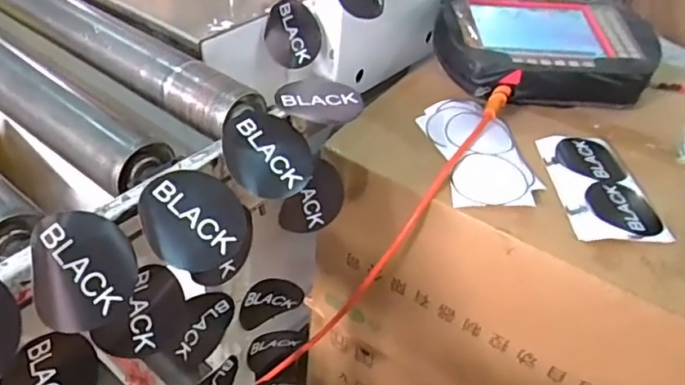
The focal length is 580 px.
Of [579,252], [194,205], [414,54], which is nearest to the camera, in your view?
[194,205]

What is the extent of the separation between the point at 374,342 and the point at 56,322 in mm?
532

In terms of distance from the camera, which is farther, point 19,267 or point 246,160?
point 246,160

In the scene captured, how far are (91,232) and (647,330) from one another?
0.494 meters

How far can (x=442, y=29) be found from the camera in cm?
77.8

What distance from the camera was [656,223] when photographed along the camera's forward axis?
0.608 metres

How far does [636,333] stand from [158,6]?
2.194 ft

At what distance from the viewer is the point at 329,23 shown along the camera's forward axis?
69.2cm

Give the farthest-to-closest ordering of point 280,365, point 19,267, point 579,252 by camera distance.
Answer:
point 280,365 > point 579,252 > point 19,267

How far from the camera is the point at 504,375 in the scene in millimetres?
690

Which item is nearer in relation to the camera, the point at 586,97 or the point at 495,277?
the point at 495,277

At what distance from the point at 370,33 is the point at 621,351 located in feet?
1.508

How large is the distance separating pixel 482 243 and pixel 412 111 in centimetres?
22.0

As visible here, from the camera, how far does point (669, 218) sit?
63.3cm

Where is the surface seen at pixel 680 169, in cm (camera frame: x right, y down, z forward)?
(39.3, -2.6, 69.8)

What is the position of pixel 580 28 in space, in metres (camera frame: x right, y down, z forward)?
(0.327, -0.225, 0.825)

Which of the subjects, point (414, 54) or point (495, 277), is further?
point (414, 54)

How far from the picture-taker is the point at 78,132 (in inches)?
18.06

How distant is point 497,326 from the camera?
0.663 metres

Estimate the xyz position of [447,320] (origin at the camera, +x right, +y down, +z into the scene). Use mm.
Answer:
(127, 156, 703)

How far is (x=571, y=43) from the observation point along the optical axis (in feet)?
2.666

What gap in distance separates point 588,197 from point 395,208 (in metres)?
0.204

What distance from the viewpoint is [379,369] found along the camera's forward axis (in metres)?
0.868
